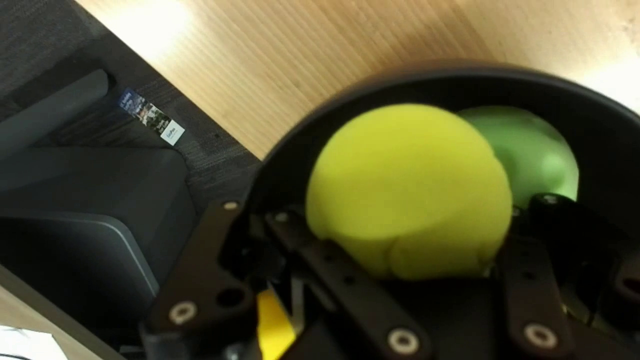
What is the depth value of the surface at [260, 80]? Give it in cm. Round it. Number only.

19

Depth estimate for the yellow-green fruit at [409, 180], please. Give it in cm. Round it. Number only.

11

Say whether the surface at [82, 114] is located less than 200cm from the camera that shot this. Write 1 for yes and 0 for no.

1

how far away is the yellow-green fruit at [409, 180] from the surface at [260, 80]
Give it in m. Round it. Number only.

0.11

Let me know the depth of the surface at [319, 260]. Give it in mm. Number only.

94

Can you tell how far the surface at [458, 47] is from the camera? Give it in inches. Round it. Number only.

6

